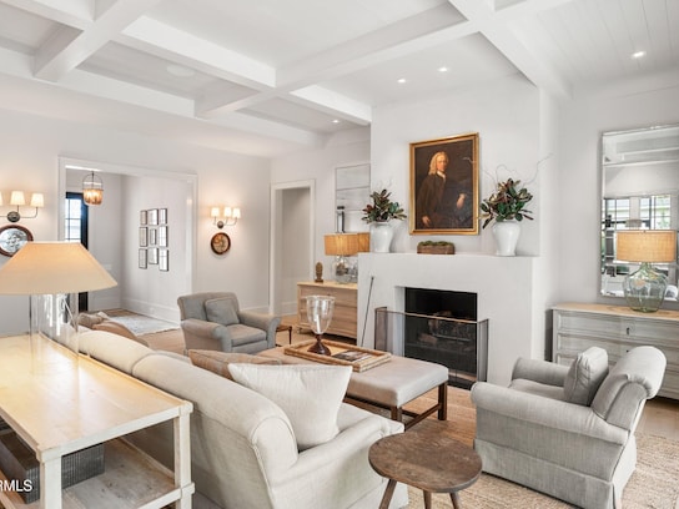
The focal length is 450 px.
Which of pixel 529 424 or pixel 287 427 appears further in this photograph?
pixel 529 424

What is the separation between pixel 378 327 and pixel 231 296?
1.71 meters

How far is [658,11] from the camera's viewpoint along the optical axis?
3.09m

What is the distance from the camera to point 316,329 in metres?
3.25

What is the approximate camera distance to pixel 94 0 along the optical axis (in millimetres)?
2806

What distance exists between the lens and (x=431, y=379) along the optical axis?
10.1 ft

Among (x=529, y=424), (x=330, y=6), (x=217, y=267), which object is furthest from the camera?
(x=217, y=267)

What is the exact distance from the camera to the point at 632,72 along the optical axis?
13.5 feet

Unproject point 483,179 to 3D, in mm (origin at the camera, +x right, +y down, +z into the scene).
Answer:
(1427, -748, 4426)

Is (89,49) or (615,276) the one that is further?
(615,276)

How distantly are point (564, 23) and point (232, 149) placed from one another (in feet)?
15.7

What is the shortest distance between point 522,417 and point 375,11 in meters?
2.72

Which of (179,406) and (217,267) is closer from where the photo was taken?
(179,406)

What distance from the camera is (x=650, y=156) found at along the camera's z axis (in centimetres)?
407

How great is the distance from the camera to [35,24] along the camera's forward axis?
3241 mm

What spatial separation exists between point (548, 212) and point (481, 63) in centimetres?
154

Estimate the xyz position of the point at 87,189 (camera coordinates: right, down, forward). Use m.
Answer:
(-3.56, -0.93, 6.29)

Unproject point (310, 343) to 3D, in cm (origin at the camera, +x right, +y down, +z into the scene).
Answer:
(-24, 72, 359)

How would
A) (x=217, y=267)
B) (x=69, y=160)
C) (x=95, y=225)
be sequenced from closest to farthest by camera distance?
(x=69, y=160) < (x=217, y=267) < (x=95, y=225)

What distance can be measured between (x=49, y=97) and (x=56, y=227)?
1.47 metres

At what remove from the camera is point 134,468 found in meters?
1.78

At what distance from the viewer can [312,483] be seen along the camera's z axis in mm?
1677

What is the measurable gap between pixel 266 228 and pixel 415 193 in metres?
3.35
